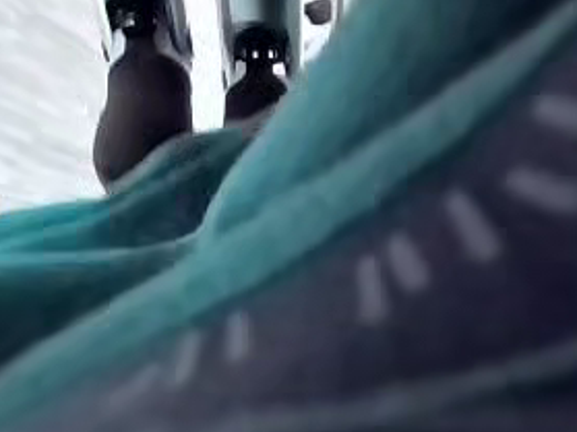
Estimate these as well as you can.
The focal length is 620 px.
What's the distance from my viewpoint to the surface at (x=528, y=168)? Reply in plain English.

The camera sees the surface at (x=528, y=168) at a depth of 8 cm.

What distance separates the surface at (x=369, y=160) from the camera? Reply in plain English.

The camera sees the surface at (x=369, y=160) at a depth of 9 cm.

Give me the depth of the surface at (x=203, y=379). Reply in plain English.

Along the camera's viewing axis, the surface at (x=203, y=379) is 10 cm out.

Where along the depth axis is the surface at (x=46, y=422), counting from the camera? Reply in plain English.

The range from the camera to the surface at (x=46, y=422) is 11 cm.

